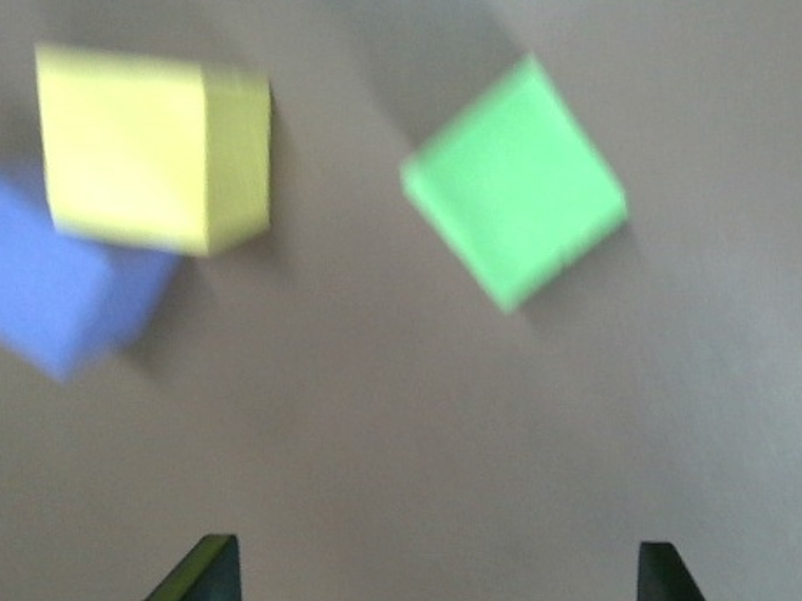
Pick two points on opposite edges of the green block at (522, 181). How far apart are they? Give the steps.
Actual size ≈ 6.0 cm
Opposite edges: (447, 242), (582, 133)
Size in the image = √((582 - 447)² + (242 - 133)²) = 174 px
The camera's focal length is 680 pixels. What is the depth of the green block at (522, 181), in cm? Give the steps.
Distance = focal length × actual size / size in the image = 680 × 6.0 / 174 = 23.4 cm
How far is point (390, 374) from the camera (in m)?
0.331
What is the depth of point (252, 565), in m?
0.377
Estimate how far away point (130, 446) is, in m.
0.357
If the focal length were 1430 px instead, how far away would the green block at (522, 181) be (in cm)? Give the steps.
Distance = focal length × actual size / size in the image = 1430 × 6.0 / 174 = 49.3 cm
